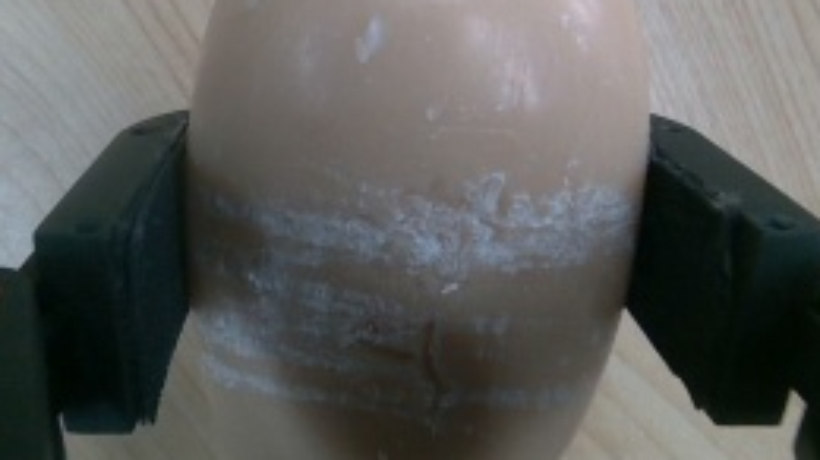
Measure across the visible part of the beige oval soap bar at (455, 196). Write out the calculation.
Physical span: about 5.0 cm
Endpoints: (190, 191), (638, 200)
Span in pixels = sqrt((638 - 190)^2 + (200 - 191)^2) = 448 px
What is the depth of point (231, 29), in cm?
7.1
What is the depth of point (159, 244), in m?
0.073
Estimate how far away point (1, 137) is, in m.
0.139
